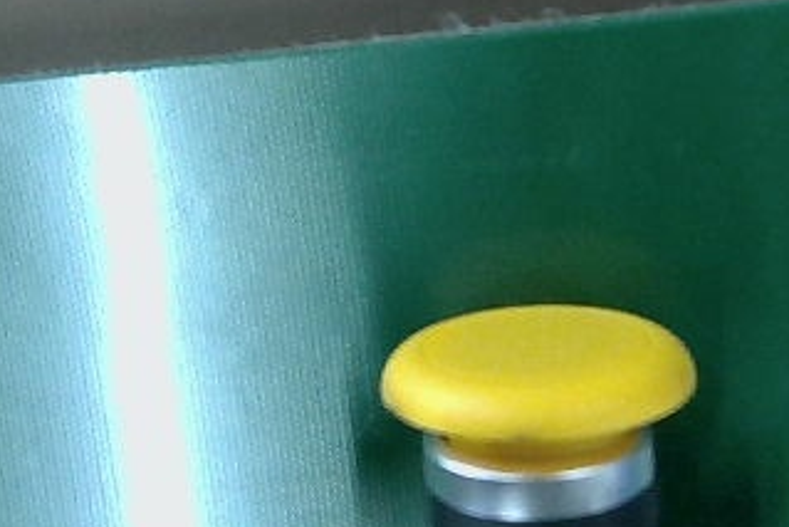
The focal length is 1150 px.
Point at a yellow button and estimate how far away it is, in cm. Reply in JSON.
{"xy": [530, 379], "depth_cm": 14.5}
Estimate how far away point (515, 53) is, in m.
0.161
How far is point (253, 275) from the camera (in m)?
0.171
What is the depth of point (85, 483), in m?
0.178
